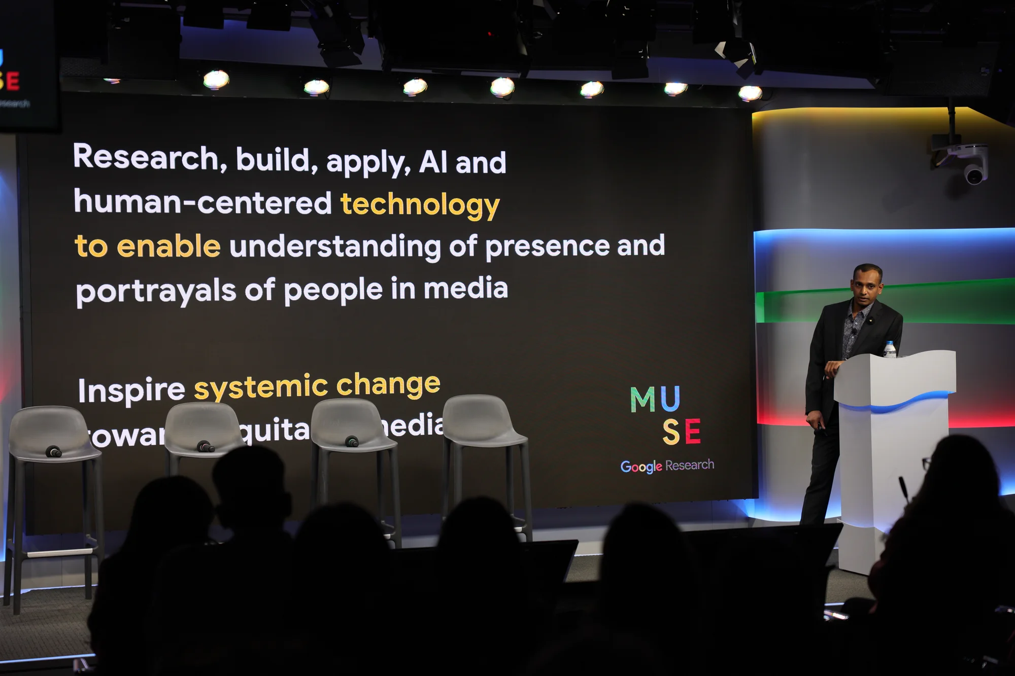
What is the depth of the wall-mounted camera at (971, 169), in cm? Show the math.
Opposite edges: (932, 163), (988, 163)
Actual size ~ 36.8 cm
Size in pixels = 988 - 932 = 56 px
Focal length ~ 1890 px
Depth = focal length * actual size / size in pixels = 1890 * 36.8 / 56 = 1242.0 cm
